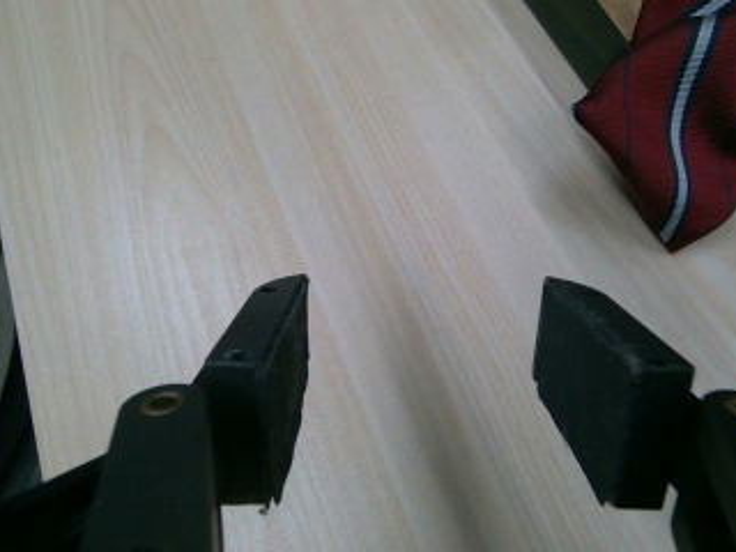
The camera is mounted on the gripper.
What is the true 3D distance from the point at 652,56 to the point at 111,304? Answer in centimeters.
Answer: 19.7 cm
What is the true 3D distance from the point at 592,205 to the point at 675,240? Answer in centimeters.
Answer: 2.8 cm
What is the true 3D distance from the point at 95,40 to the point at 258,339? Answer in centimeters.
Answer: 21.0 cm
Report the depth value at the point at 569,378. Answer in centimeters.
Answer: 8.8 cm
